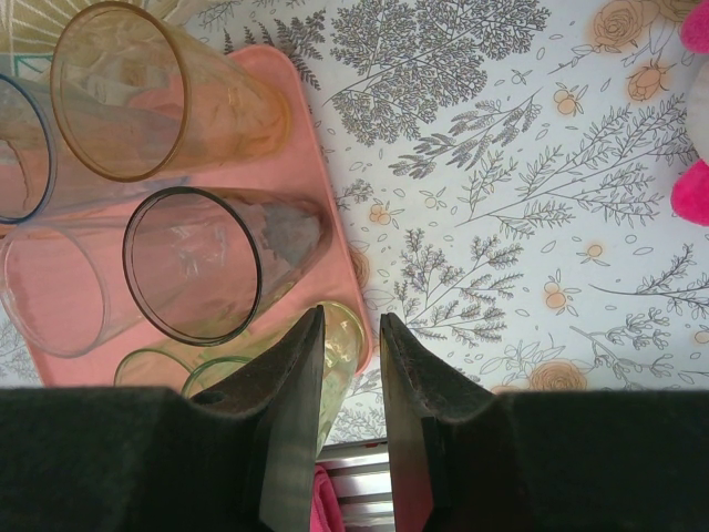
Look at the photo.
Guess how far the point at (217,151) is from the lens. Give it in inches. 9.6 inches
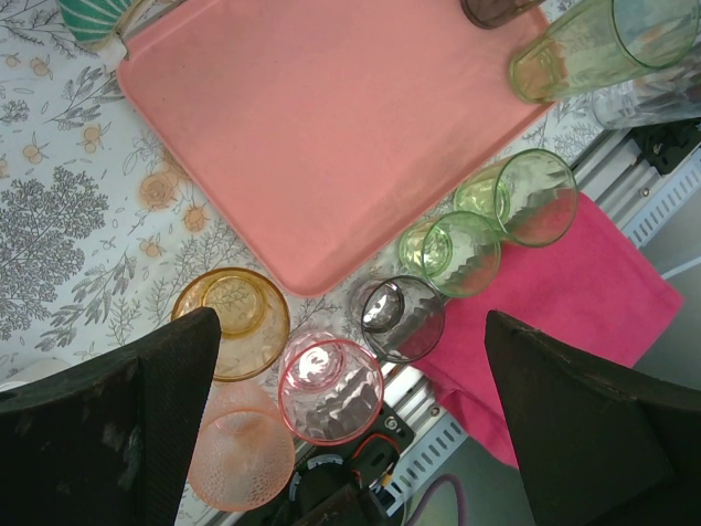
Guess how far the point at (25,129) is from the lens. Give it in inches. 13.5 inches
